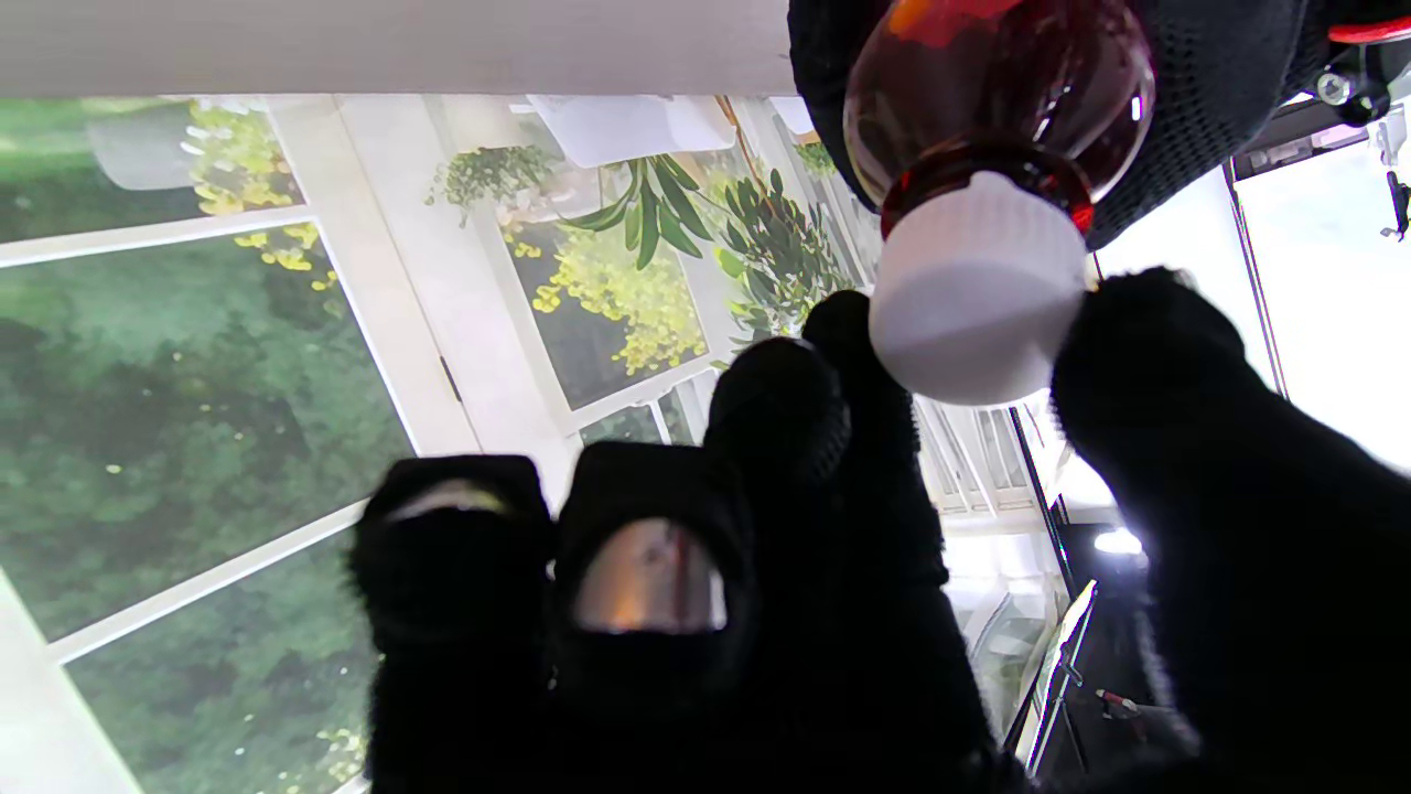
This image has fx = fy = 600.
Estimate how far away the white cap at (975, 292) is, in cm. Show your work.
Physical size ≈ 3.4 cm
Edges: (932, 398), (1018, 187)
Apparent size = √((1018 - 932)² + (398 - 187)²) = 228 px
Depth = focal length × physical size / apparent size = 600 × 3.4 / 228 = 8.9 cm
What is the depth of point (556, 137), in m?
0.573
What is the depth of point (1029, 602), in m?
1.261
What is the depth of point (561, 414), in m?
0.549
